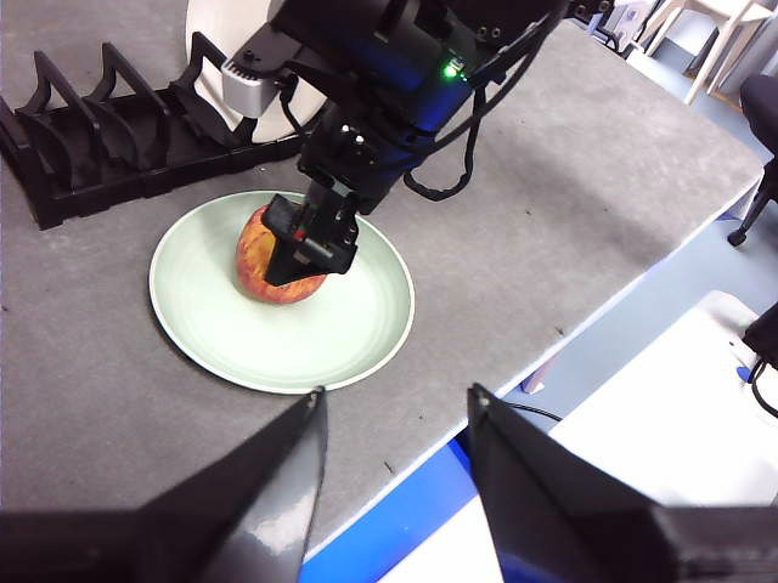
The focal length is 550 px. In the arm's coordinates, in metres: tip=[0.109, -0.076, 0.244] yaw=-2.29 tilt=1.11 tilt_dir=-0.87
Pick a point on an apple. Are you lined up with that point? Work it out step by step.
Apple: at (255, 242)
Going straight down, the gripper lands: below the image
Error right in the image ≈ -0.054 m
Error up in the image ≈ 0.218 m
Image right, in the arm's axes = (cos(yaw), sin(yaw)) = (cos(-2.29), sin(-2.29)) = (-0.659, -0.752)
Image up, in the arm's axes = (-sin(yaw), cos(yaw)) = (0.752, -0.659)
Move = error right × image right + error up × image up = -0.054 × (-0.659, -0.752) + 0.218 × (0.752, -0.659) = (0.200, -0.103) m
Target = tip + move = (0.109, -0.076) + (0.200, -0.103) = (0.309, -0.179) m
Distance to move = √(0.200² + (-0.103)²) = 0.225 m
Lined up (within 0.02 m)? 0.225 ≥ 0.02, so no
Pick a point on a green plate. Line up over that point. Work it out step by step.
Green plate: at (331, 339)
Going straight down, the gripper lands: below the image
Error right in the image ≈ 0.013 m
Error up in the image ≈ 0.188 m
Image right, in the arm's axes = (cos(yaw), sin(yaw)) = (cos(-2.29), sin(-2.29)) = (-0.659, -0.752)
Image up, in the arm's axes = (-sin(yaw), cos(yaw)) = (0.752, -0.659)
Move = error right × image right + error up × image up = 0.013 × (-0.659, -0.752) + 0.188 × (0.752, -0.659) = (0.133, -0.134) m
Target = tip + move = (0.109, -0.076) + (0.133, -0.134) = (0.242, -0.210) m
Distance to move = √(0.133² + (-0.134)²) = 0.189 m
Lined up already (within 0.02 m)? 0.189 ≥ 0.02, so no
